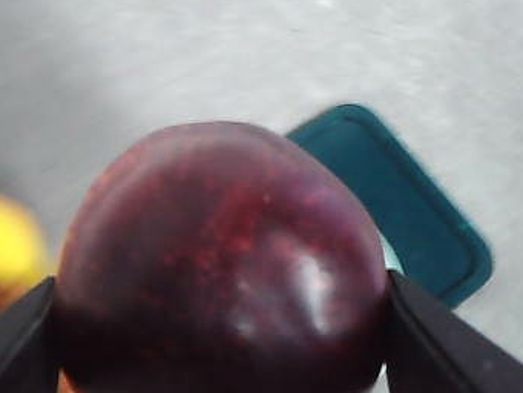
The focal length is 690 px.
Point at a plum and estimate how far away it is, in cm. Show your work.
Pixel: (221, 298)
Edges: (85, 201), (367, 392)
Apparent size = √((367 − 85)² + (392 − 201)²) = 341 px
Actual size ≈ 5.3 cm
Depth = focal length × actual size ÷ apparent size = 690 × 5.3 ÷ 341 = 10.7 cm
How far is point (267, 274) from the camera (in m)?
0.10
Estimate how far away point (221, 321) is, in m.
0.10
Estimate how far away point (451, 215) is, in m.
0.50
